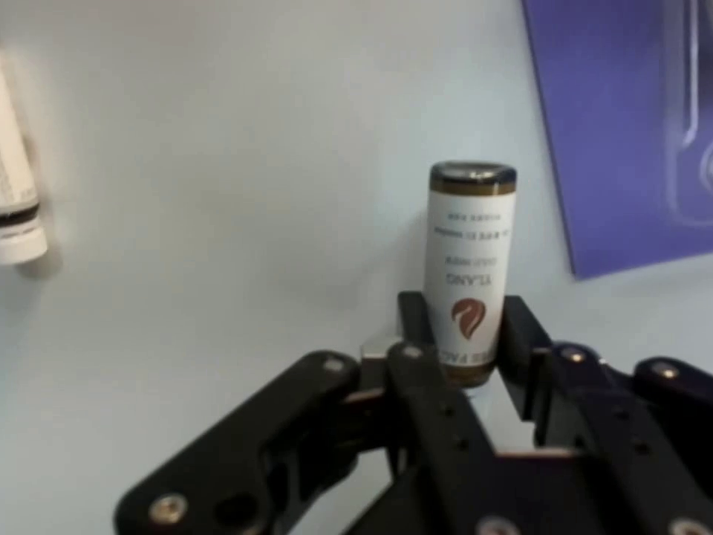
Question: Give the depth of the desk at (x=205, y=357) relative to the camera.
Answer: 8.9in

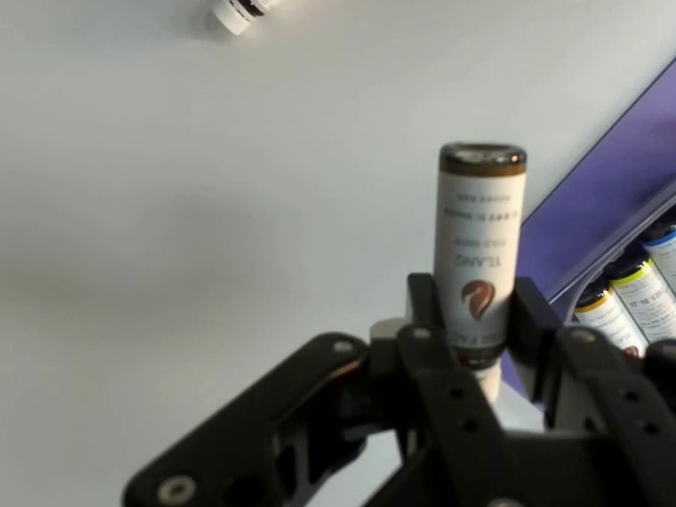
Question: Give the depth of point (x=407, y=236) relative to the camera.
Answer: 12.5in

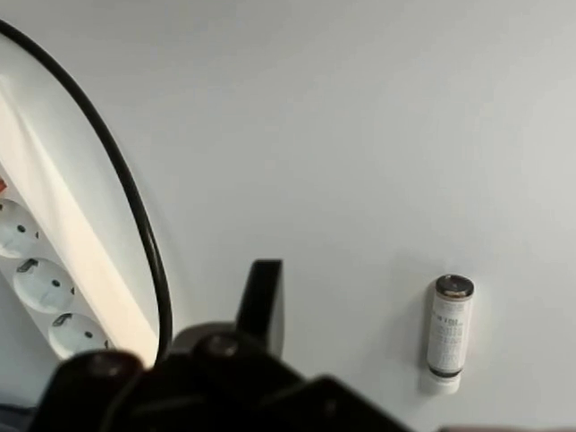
Question: Give the depth of point (x=4, y=331) relative to the camera.
Answer: 19.7in

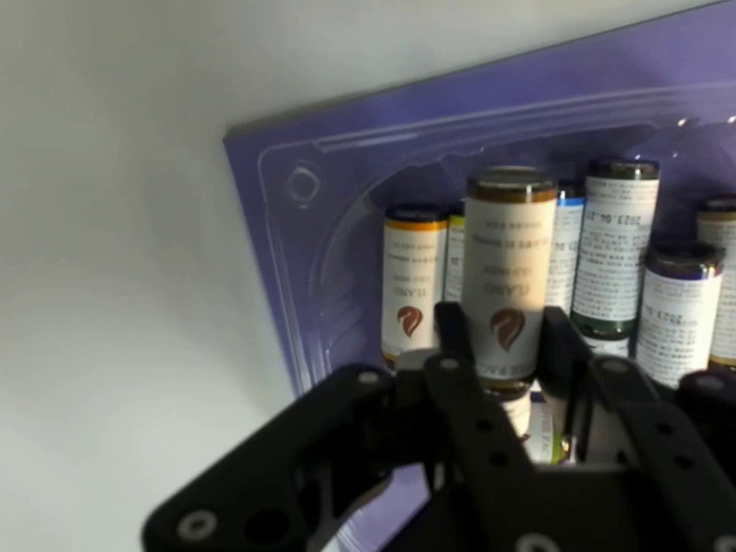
Question: Give the depth of the small bottle at (x=508, y=261) relative to the camera.
Answer: 6.3in

